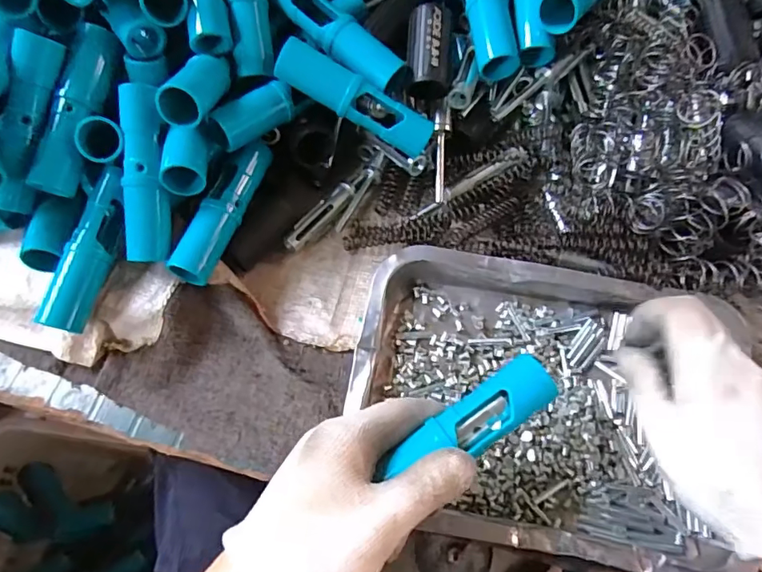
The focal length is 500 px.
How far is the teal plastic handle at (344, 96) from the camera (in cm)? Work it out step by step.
Endpoints: (279, 53), (428, 143)
Real size ≈ 12.6 cm
Apparent size = √((428 - 279)² + (143 - 53)²) = 174 px
Depth = focal length × real size / apparent size = 500 × 12.6 / 174 = 36.2 cm
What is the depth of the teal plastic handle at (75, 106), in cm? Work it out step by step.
Endpoints: (104, 28), (48, 194)
Real size ≈ 12.3 cm
Apparent size = √((104 - 48)² + (194 - 28)²) = 175 px
Depth = focal length × real size / apparent size = 500 × 12.3 / 175 = 35.1 cm
